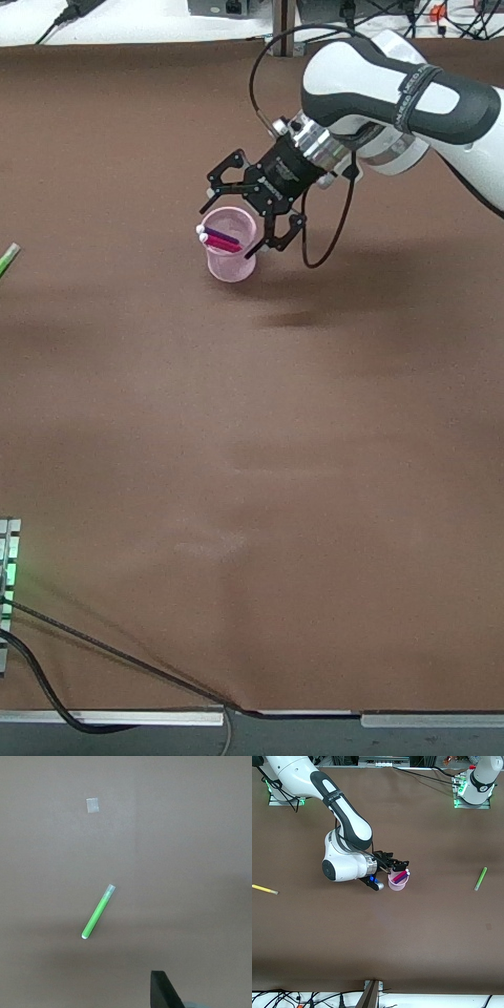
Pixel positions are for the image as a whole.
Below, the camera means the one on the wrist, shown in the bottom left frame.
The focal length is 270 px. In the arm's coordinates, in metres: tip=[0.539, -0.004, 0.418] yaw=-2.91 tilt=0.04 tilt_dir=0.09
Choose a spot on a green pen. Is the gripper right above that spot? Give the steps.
Green pen: at (99, 912)
Spot straight below the gripper: (92, 887)
Offset right in the image ≈ 0.014 m
Offset up in the image ≈ -0.051 m
Image right, in the arm's axes = (cos(yaw), sin(yaw)) = (cos(-2.91), sin(-2.91)) = (-0.973, -0.230)
Image up, in the arm's axes = (-sin(yaw), cos(yaw)) = (0.230, -0.973)
Move = offset right × image right + offset up × image up = 0.014 × (-0.973, -0.230) + (-0.051) × (0.230, -0.973) = (-0.025, 0.046) m
Target = tip + move = (0.539, -0.004) + (-0.025, 0.046) = (0.514, 0.042) m
Distance to move = √((-0.025)² + 0.046²) = 0.052 m
Lined up (within 0.02 m)? 0.052 ≥ 0.02, so no
